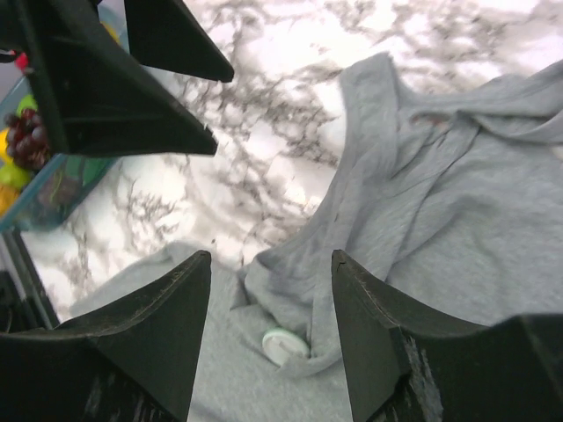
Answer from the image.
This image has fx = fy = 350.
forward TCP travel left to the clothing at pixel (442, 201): 9.8 centimeters
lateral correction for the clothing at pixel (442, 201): right
